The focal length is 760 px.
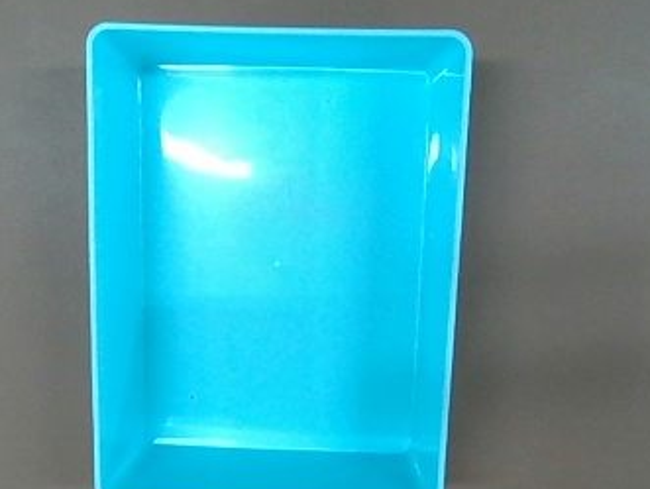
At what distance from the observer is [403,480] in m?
0.562

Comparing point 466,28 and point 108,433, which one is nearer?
point 108,433

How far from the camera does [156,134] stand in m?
0.591

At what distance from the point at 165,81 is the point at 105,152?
10.1 cm

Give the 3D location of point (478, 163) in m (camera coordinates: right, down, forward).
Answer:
(0.117, -0.060, 0.597)

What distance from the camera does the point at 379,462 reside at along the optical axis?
594 millimetres

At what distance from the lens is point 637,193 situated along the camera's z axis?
601mm

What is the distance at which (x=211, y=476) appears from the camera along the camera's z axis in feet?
1.836

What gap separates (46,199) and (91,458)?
21.4 cm

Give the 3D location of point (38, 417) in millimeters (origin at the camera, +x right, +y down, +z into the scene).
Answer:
(-236, 142, 607)

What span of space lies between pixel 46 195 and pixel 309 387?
25.6 cm

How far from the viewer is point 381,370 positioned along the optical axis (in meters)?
0.608

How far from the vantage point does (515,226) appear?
602mm

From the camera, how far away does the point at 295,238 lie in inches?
23.57

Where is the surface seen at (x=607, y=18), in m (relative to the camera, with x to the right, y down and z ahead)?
(0.210, -0.166, 0.590)

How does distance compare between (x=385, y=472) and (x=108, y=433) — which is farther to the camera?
(x=385, y=472)

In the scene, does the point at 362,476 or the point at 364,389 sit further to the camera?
the point at 364,389

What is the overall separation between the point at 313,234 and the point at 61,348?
22.3 centimetres

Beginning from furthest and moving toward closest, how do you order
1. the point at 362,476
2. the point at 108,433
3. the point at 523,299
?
1. the point at 523,299
2. the point at 362,476
3. the point at 108,433

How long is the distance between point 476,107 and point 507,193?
0.070m

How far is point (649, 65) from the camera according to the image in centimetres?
59.4

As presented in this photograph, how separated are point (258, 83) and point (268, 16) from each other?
0.049 m

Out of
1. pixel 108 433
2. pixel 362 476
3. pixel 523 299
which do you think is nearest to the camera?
pixel 108 433
